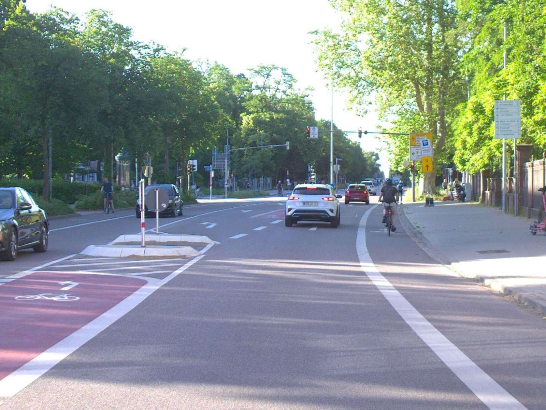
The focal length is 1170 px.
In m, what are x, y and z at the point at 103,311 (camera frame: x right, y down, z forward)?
(-1.92, 1.20, 13.28)

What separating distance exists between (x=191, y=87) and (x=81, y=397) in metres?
62.9

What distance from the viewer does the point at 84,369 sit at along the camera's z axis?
363 inches

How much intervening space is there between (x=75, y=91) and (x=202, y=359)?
4489cm

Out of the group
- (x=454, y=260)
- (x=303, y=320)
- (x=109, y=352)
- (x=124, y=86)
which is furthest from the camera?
(x=124, y=86)

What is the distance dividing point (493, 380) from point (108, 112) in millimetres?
58466

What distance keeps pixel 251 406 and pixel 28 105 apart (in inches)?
1591

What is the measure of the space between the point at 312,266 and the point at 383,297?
5566mm

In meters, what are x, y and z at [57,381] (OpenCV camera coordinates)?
(-1.61, 1.31, 8.73)

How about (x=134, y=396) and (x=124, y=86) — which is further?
(x=124, y=86)

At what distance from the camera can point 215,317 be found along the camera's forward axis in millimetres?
12824

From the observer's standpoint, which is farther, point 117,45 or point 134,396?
point 117,45

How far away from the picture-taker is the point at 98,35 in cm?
5731

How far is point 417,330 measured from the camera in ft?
39.1

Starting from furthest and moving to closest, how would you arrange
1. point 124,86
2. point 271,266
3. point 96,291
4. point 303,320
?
1. point 124,86
2. point 271,266
3. point 96,291
4. point 303,320

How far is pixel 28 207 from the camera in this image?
2343 centimetres

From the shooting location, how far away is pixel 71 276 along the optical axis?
17922 mm

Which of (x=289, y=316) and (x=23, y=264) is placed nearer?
(x=289, y=316)

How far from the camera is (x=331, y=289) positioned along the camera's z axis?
53.1 ft

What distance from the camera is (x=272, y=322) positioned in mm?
12534

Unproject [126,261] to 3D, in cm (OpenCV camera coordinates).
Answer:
(-265, 101, 2121)

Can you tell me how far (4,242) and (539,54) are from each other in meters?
16.6

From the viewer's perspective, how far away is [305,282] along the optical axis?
17.5 meters
